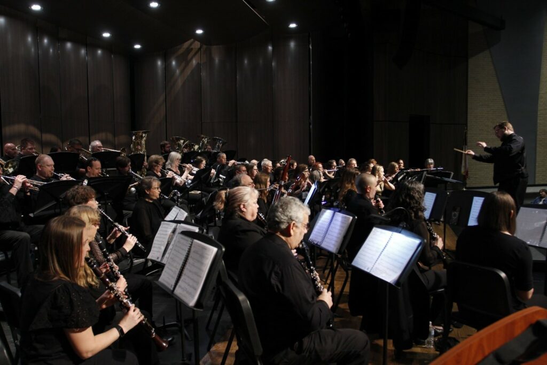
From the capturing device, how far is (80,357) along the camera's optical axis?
201 centimetres

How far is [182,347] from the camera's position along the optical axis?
2.88 metres

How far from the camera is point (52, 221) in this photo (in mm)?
2104

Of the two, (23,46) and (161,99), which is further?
(161,99)

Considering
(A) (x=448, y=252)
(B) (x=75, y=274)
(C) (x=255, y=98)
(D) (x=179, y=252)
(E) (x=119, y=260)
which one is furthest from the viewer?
(C) (x=255, y=98)

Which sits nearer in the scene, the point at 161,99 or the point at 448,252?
the point at 448,252

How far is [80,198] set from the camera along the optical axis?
155 inches

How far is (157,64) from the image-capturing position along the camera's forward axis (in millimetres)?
13945

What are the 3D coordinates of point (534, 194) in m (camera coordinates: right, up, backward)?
(7.86, -0.36, -13.48)

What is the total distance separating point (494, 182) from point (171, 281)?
5.27m

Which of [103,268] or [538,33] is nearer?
[103,268]

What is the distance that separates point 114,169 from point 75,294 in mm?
7856

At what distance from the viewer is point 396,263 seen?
8.66ft

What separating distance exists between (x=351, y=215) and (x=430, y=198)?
209 centimetres

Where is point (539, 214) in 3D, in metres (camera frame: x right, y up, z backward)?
(2.15, -0.26, -3.61)

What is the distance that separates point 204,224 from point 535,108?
13398 millimetres

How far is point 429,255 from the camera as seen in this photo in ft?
10.9

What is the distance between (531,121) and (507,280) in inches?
562

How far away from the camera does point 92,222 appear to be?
289cm

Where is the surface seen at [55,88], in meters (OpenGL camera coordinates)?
(-5.38, 2.33, -11.09)

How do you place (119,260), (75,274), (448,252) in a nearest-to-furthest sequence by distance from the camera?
(75,274) < (119,260) < (448,252)

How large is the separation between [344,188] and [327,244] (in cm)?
200

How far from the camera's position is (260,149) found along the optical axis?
13758mm
